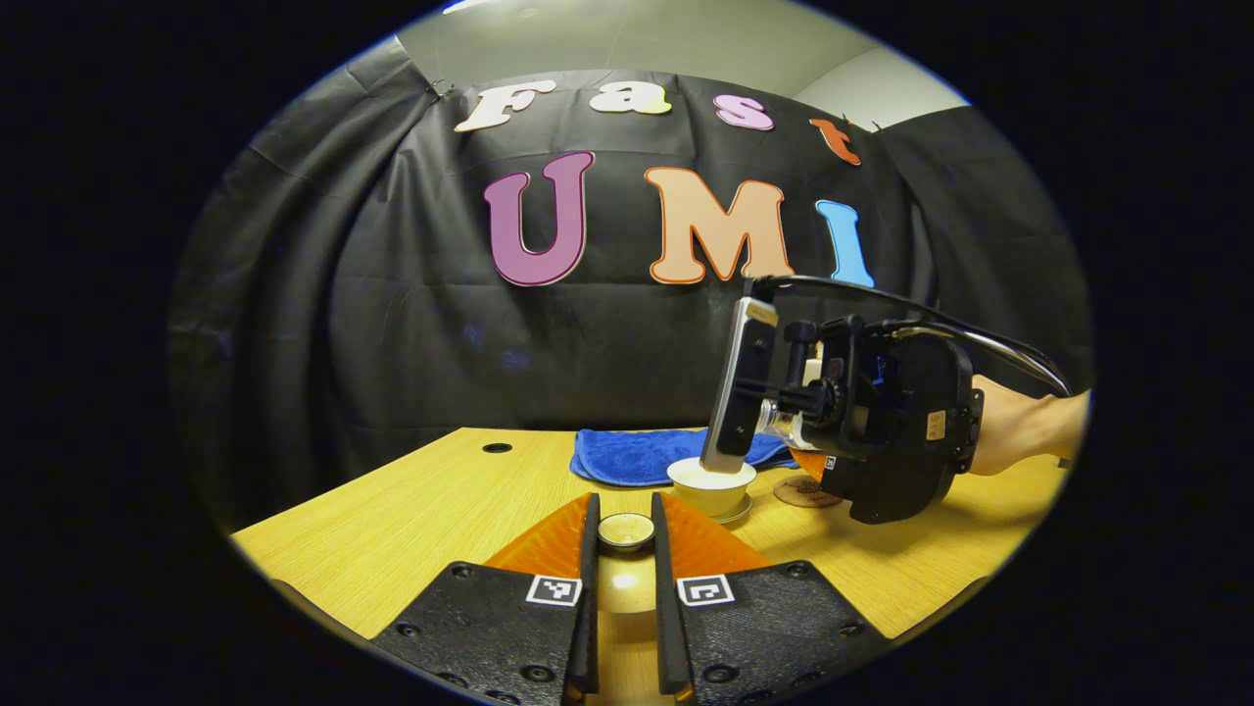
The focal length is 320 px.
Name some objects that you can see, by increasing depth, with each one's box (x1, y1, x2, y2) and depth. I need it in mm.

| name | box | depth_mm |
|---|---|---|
| brown round coaster | [773, 476, 843, 508] | 298 |
| blue towel | [570, 429, 798, 487] | 389 |
| orange letter M | [645, 167, 796, 283] | 568 |
| purple letter U | [484, 151, 595, 286] | 570 |
| blue letter I | [816, 200, 874, 288] | 607 |

